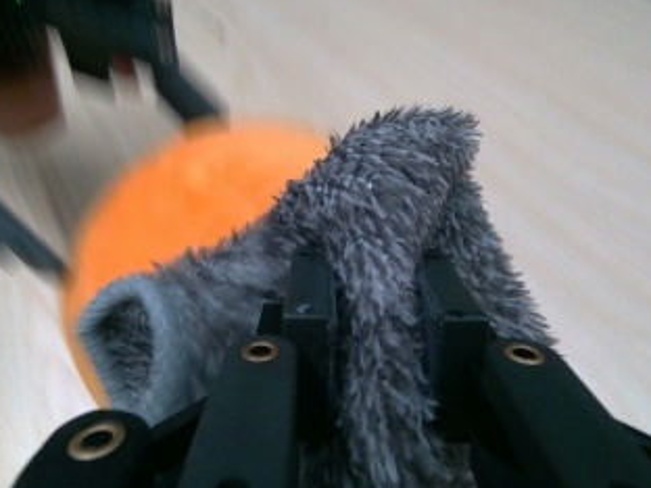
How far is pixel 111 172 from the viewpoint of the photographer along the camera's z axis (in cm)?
27.3

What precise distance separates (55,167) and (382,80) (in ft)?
0.73

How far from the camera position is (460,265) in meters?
0.10

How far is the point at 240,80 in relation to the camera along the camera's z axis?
0.33 metres

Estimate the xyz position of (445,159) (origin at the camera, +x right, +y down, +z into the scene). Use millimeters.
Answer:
(24, -17, 93)

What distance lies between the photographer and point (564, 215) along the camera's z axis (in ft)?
0.81

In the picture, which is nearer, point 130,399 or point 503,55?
point 130,399

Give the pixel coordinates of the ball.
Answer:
[182,192]

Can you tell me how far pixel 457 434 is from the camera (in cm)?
7.7

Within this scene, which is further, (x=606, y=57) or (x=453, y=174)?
(x=606, y=57)

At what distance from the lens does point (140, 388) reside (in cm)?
9.4

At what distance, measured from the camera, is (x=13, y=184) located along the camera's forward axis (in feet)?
0.88

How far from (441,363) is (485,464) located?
16 millimetres

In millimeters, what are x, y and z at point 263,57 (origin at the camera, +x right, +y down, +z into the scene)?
(-47, -143, 345)

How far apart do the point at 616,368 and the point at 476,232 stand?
144mm

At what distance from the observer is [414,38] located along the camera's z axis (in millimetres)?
359

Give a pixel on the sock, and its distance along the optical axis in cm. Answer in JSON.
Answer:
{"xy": [391, 215], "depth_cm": 8.8}

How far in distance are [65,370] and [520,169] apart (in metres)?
0.26

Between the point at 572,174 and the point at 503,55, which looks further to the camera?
the point at 503,55
